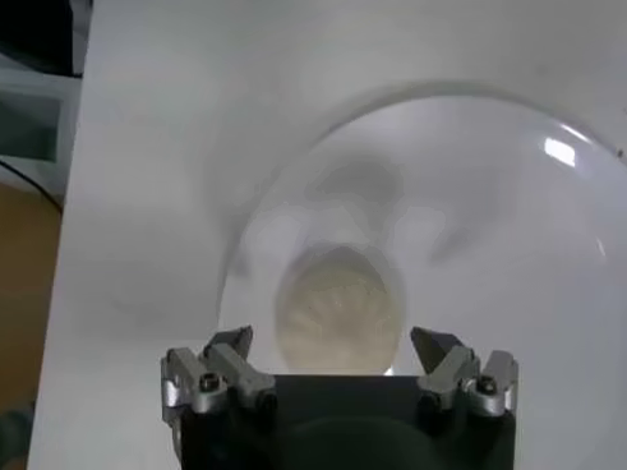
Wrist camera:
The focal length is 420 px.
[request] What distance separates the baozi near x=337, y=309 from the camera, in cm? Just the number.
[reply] 27.7
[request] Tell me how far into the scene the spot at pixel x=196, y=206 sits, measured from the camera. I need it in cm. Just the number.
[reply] 29.5
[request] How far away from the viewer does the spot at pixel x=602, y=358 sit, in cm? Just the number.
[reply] 29.4
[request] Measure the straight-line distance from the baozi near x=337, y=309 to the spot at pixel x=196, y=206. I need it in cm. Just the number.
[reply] 12.2
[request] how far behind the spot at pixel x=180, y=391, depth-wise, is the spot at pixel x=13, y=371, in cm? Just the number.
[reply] 87.5
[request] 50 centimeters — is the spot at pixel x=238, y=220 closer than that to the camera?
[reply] yes
